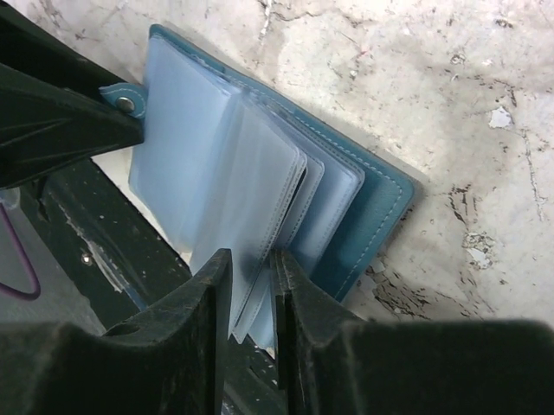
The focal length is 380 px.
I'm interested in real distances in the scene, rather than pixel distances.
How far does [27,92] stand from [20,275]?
0.339m

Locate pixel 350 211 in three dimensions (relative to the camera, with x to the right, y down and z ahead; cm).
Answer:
(2.7, 0.1, 14.2)

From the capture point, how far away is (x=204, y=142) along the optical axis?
0.176 metres

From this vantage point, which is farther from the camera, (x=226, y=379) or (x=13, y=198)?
(x=13, y=198)

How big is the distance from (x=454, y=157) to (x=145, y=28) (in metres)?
0.178

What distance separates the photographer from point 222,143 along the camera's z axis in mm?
169

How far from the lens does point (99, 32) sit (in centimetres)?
23.7

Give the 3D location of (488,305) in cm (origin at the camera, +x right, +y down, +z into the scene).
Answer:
(7.2, 3.4, 12.8)

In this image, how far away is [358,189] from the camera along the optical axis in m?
0.130

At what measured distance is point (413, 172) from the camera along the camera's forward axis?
0.443 feet

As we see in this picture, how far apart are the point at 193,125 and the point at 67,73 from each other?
0.254 ft

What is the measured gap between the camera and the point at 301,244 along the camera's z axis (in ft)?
0.478

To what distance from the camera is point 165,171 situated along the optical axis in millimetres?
203

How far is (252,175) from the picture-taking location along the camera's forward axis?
153mm

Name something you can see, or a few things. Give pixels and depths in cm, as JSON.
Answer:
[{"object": "sleeves", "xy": [246, 173], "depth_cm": 15.7}]

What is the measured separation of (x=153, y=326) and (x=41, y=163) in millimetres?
159

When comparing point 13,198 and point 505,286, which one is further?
point 13,198
